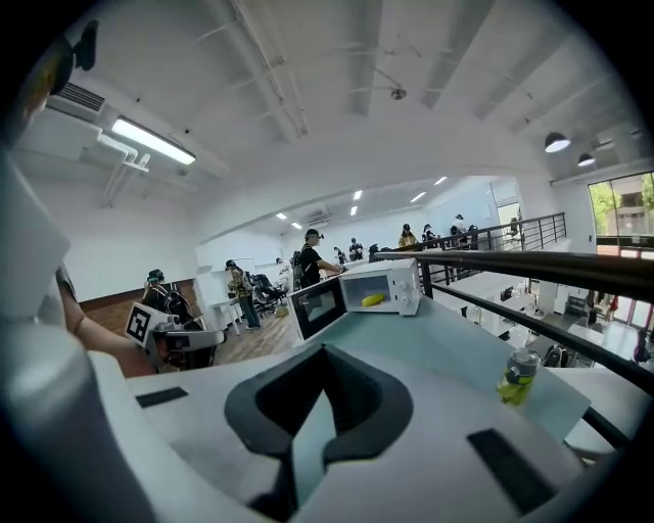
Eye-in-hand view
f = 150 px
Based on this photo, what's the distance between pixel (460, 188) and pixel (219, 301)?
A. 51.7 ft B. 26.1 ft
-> B. 26.1 ft
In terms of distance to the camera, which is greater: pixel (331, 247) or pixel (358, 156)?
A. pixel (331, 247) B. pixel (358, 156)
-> A. pixel (331, 247)
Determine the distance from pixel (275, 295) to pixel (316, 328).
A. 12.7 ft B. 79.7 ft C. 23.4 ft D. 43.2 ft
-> A. 12.7 ft
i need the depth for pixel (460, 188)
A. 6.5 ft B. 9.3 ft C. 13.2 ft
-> C. 13.2 ft
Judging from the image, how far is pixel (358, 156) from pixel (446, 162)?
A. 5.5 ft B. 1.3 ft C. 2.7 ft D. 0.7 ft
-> A. 5.5 ft
